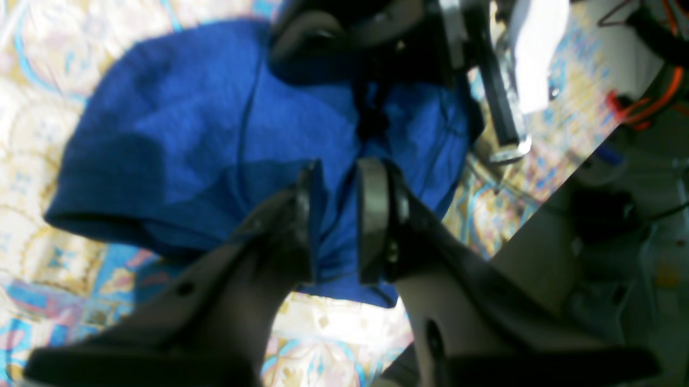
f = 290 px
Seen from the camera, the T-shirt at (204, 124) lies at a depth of 16 cm.
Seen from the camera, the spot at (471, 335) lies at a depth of 6 cm.
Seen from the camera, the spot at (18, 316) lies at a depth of 13 cm.
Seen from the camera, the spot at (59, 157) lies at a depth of 14 cm.
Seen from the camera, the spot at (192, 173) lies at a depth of 16 cm.
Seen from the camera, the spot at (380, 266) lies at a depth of 10 cm.
